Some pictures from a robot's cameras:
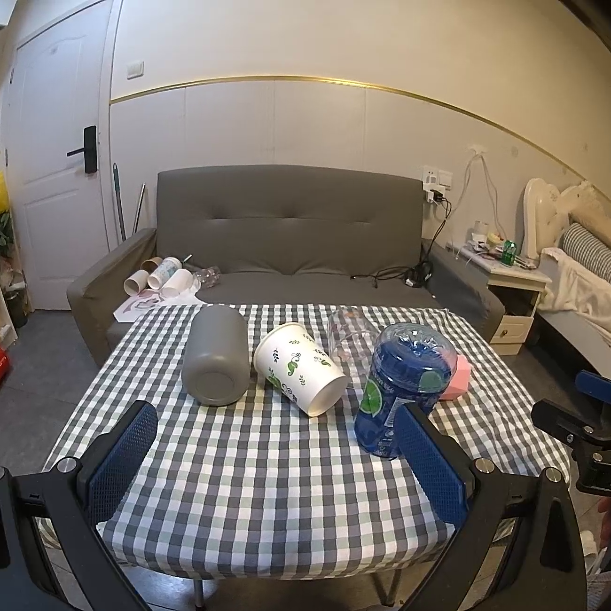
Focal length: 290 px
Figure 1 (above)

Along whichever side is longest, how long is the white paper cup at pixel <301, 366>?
0.100 m.
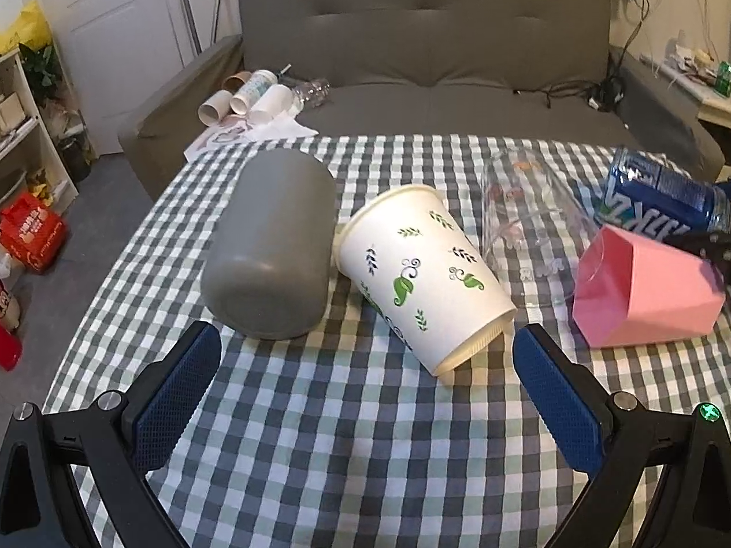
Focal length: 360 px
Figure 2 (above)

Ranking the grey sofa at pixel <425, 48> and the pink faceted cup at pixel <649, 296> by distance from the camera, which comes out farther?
The grey sofa.
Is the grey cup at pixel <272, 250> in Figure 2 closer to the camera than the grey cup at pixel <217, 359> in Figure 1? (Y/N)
Y.
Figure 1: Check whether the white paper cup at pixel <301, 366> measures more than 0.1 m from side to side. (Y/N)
N.
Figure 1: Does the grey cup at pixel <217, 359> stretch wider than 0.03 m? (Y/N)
Y.
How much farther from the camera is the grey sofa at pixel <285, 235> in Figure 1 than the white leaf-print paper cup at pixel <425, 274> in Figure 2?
0.975 m.
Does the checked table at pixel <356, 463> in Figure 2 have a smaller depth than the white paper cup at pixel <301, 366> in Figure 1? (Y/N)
Y.
